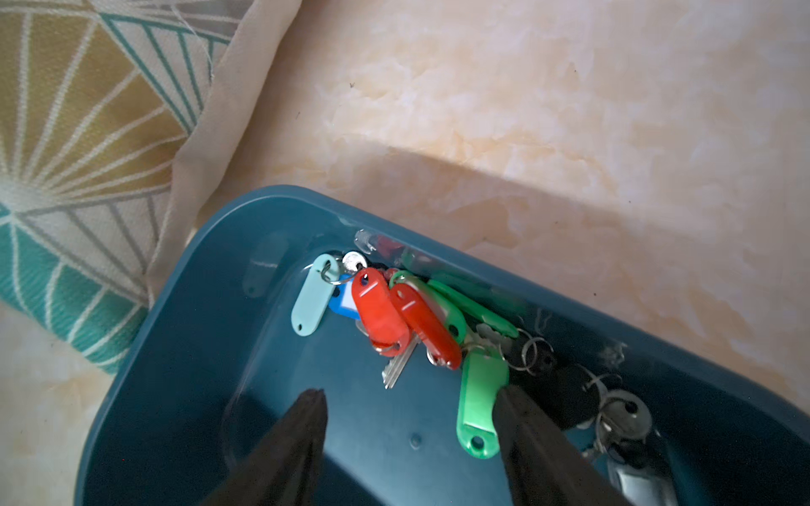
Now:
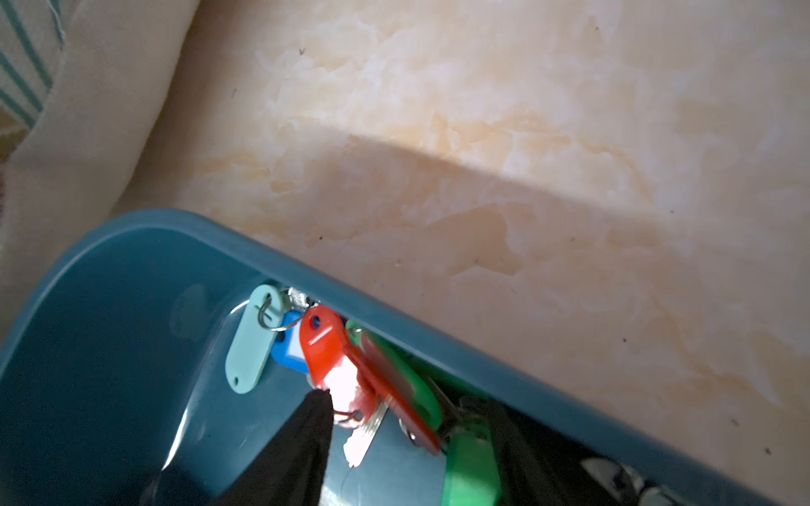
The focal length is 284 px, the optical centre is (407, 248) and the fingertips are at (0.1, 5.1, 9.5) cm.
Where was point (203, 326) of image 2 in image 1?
[271, 289]
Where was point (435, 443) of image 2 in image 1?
[454, 360]
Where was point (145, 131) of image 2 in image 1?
[237, 141]
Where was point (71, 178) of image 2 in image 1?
[202, 171]
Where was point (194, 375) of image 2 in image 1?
[263, 327]
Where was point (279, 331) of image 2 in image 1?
[337, 285]
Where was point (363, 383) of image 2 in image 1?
[401, 317]
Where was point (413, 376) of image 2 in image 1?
[447, 303]
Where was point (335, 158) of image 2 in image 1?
[377, 164]
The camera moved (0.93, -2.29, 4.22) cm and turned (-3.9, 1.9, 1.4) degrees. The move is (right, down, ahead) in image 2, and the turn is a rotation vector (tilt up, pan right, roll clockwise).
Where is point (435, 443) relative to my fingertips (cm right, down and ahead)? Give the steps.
Same point in image 1: (454, 360)
Lens distortion: small
Corrected for the turn = (454, 360) rotated by (3.9, -1.9, -1.4) degrees = (446, 337)
Parallax in y = 337 − 443 = -106 px
Pixels from centre = 337 − 248 = 89 px
Depth = (focal length × move down − pixels from centre × move ahead) / parallax = (284 × (-2.29) − 89 × 4.22) / (-106) = (-650.36 − 375.58) / (-106) = -1025.94 / (-106) = 9.7 cm
Right of the camera ≈ 0.9 cm
Down from the camera ≈ 6.2 cm
From the fingertips = (right, down, depth) − fingertips = (0.9, 6.2, 9.7) − (0.1, 5.1, 9.5) = (0.8, 1.1, 0.2) cm
Between the fingers? maybe
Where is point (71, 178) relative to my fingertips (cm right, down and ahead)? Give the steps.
Same point in image 1: (202, 171)
Lens distortion: small
Corrected for the turn = (202, 171) rotated by (3.9, -1.9, -1.4) degrees = (181, 153)
Parallax in x = 181 − 71 = 110 px
Pixels from centre = 181 − 407 = -226 px
Depth = (focal length × move right − pixels from centre × move ahead) / parallax = (284 × 0.93 − (-226) × 4.22) / 110 = (264.12 − (-953.72)) / 110 = 1217.84 / 110 = 11.1 cm
Right of the camera ≈ -13.2 cm
Down from the camera ≈ -2.6 cm
From the fingertips = (right, down, depth) − fingertips = (-13.2, -2.6, 11.1) − (0.1, 5.1, 9.5) = (-13.3, -7.7, 1.6) cm
Between the fingers? no
